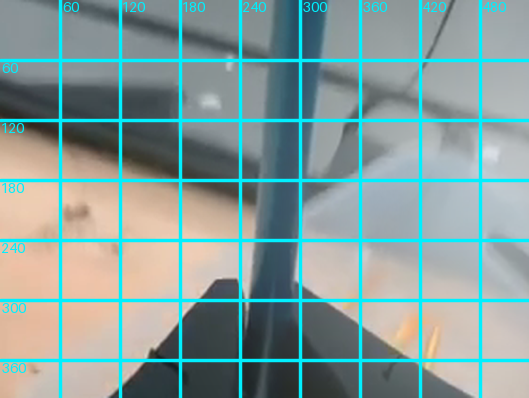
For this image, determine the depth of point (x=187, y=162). 12.5 inches
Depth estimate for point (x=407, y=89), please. 66.1 inches
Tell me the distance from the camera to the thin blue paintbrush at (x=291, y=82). 2.9 inches
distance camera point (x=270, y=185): 3.2 inches
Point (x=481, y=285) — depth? 11.8 inches
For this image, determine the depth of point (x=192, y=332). 3.2 inches
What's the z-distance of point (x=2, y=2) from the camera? 61.4 inches
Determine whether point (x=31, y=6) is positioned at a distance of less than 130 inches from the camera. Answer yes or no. yes
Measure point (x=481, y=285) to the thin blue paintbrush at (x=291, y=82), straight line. 9.9 inches
